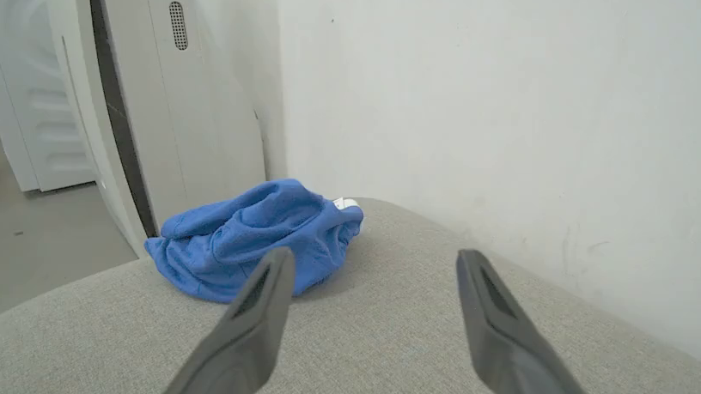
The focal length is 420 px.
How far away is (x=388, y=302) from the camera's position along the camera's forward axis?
363mm

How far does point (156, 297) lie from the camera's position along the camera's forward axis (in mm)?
384

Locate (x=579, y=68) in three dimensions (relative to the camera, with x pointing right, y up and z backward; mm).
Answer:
(257, 145, -463)

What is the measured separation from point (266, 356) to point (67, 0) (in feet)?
2.97

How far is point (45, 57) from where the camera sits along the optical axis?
124.5 centimetres

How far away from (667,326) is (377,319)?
14.22 inches

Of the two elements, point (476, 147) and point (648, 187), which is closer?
point (648, 187)

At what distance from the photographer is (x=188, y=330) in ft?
1.11

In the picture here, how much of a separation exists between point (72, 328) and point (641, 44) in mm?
585

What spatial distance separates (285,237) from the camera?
1.150 ft

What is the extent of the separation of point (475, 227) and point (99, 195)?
1295 mm

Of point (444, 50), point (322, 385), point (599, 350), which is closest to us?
point (322, 385)

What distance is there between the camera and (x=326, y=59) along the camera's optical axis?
32.57 inches

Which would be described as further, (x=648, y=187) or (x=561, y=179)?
(x=561, y=179)

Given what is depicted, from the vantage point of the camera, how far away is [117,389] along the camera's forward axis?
0.960ft

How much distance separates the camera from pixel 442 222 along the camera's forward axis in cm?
70.0

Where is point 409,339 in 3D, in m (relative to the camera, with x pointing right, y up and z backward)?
(0.045, -0.110, -0.321)

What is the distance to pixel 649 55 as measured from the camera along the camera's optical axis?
1.328 feet

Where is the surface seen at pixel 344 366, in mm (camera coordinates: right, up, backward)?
(-5, -120, -296)

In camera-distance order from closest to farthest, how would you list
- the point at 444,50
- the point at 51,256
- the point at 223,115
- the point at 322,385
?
the point at 322,385
the point at 444,50
the point at 223,115
the point at 51,256

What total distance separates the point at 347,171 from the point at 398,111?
0.21 m

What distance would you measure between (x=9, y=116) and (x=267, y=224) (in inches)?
51.11

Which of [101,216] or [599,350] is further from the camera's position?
[101,216]
